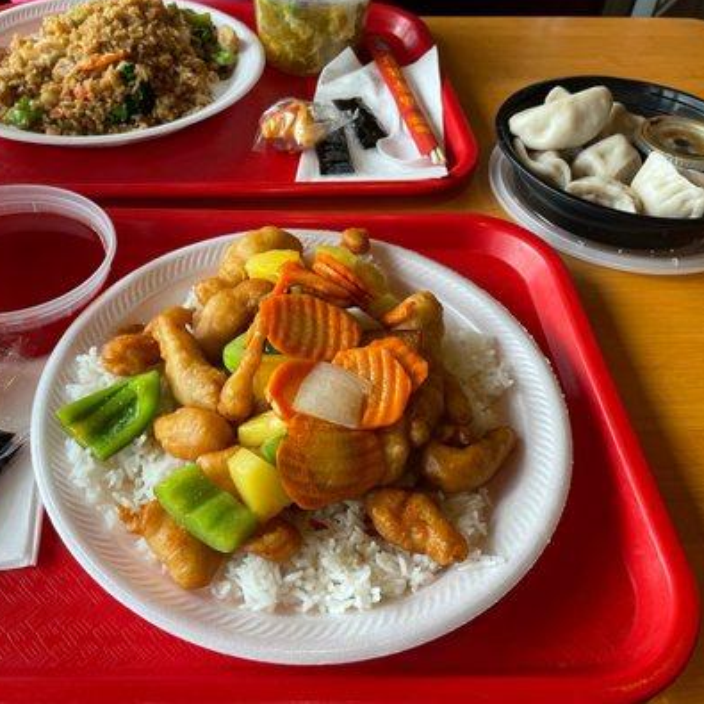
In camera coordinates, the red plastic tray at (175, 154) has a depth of 75.9 cm.
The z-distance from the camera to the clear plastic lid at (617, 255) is 67.9 cm.
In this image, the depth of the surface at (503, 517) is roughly 53.6 cm.
